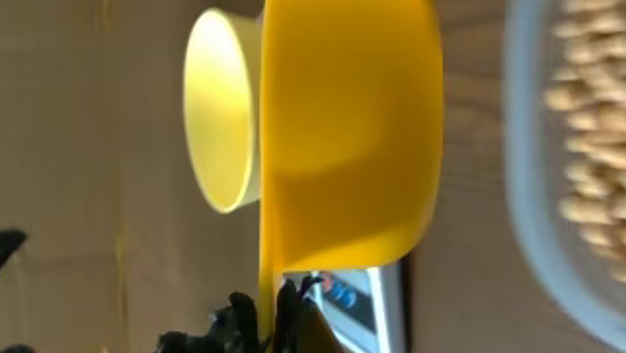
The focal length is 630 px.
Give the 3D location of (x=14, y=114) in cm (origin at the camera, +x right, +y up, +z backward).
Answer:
(-51.7, 10.7, -104.4)

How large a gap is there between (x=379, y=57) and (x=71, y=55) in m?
1.078

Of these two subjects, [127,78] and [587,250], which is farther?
[127,78]

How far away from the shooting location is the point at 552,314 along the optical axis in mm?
277

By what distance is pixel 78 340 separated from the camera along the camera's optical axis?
1.139 m

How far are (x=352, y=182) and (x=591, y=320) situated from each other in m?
0.096

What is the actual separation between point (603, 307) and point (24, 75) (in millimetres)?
1066

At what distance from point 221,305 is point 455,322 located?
37.9cm

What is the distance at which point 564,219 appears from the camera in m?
0.180

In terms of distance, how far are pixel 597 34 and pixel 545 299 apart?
0.460 ft

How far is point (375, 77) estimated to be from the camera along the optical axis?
0.106 metres

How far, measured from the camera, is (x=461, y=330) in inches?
13.00

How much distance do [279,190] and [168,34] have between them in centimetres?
69.5

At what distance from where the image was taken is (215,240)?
0.660 metres

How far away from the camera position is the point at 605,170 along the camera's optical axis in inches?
6.88

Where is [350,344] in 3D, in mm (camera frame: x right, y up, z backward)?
(21, -103, -403)

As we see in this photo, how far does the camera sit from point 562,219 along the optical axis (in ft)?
0.590

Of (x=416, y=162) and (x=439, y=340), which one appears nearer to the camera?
(x=416, y=162)

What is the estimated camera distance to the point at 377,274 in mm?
354

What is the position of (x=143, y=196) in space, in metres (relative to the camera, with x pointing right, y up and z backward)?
(-0.261, -0.029, -0.955)

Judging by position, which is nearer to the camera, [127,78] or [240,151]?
[240,151]

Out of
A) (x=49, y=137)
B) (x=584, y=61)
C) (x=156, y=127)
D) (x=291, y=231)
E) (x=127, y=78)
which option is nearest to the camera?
(x=291, y=231)

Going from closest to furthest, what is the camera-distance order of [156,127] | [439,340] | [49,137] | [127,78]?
[439,340], [156,127], [127,78], [49,137]
